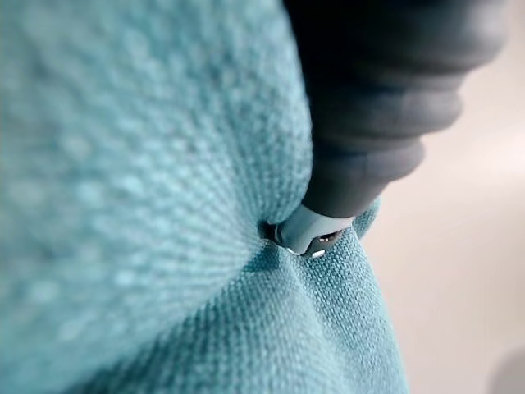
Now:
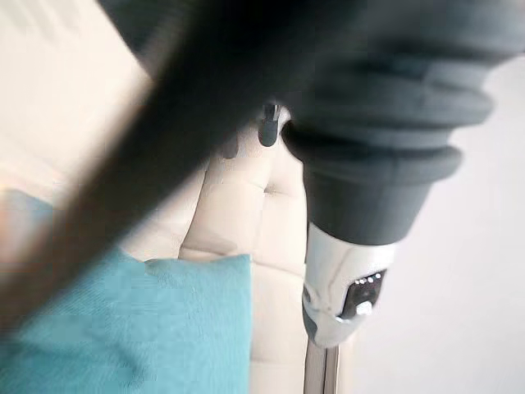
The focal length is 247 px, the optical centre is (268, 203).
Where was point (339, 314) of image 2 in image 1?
on the gripper
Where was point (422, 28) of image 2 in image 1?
on the gripper
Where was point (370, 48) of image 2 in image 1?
on the gripper
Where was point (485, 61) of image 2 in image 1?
on the gripper
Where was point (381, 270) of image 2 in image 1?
on the gripper
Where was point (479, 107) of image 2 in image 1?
on the gripper
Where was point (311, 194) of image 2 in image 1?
on the gripper
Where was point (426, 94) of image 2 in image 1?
on the gripper
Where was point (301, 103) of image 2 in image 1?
on the gripper
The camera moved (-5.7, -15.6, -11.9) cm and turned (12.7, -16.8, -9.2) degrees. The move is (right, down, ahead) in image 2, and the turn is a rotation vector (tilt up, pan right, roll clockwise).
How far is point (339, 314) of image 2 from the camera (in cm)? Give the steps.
In image 1: it moves with the camera, so can't triangulate
Depth ≈ 8.6 cm
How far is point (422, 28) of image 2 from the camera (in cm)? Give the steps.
In image 1: it moves with the camera, so can't triangulate
Depth ≈ 4.0 cm
